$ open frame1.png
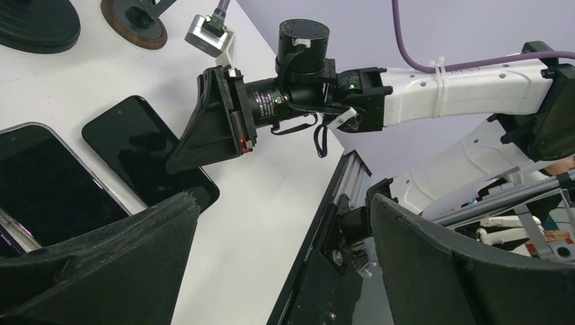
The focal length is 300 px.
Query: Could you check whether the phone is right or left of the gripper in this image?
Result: Left.
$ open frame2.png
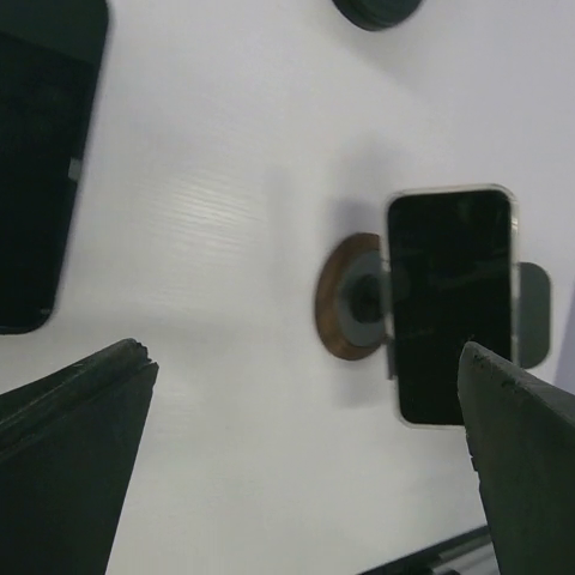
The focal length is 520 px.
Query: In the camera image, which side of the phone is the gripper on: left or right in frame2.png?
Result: Left.
